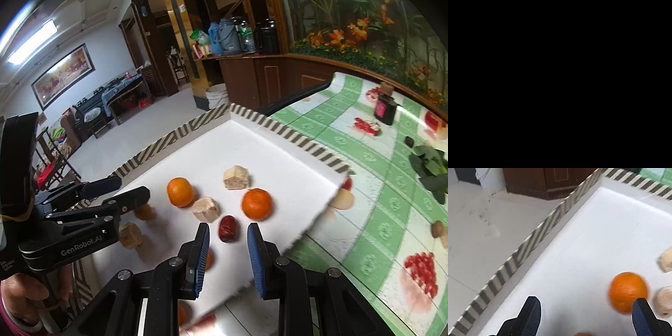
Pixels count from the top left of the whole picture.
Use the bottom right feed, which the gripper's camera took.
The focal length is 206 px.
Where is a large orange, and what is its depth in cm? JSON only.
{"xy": [627, 291], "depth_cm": 15.5}
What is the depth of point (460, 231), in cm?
135.0
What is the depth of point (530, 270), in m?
0.191
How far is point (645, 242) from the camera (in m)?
0.227
